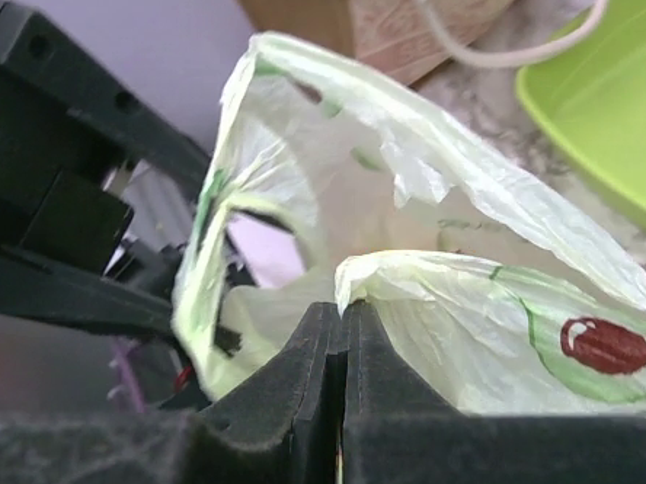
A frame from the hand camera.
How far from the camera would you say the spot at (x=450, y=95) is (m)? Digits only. 0.675
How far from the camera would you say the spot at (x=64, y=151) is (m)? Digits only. 0.228
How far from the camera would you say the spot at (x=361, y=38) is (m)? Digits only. 0.555
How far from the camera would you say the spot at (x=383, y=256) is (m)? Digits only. 0.154
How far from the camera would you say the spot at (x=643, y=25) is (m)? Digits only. 0.580
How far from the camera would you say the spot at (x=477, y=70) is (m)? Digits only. 0.678
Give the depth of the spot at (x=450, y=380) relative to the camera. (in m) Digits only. 0.160
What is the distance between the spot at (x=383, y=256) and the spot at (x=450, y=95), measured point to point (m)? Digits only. 0.567
